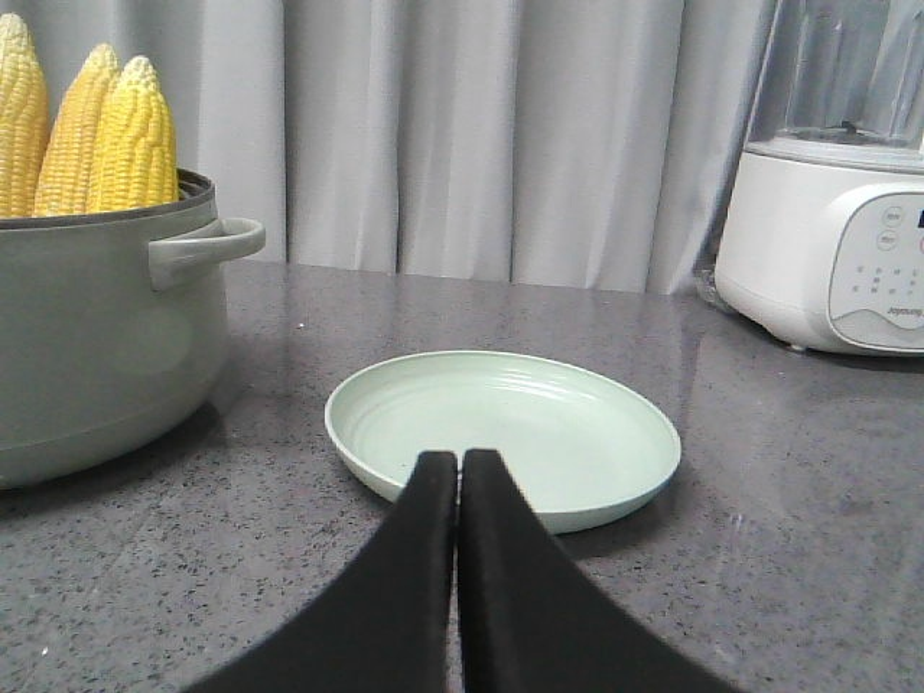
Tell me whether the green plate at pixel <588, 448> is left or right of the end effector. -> right
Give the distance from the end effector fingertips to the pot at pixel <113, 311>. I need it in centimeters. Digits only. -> 27.0
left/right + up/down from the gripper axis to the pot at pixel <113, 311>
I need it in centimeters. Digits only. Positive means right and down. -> -15.9, 4.3
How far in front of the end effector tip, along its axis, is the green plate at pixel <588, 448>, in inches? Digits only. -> 10.6
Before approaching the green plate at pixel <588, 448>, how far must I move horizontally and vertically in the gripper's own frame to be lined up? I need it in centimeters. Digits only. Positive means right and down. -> 7.8, 15.1
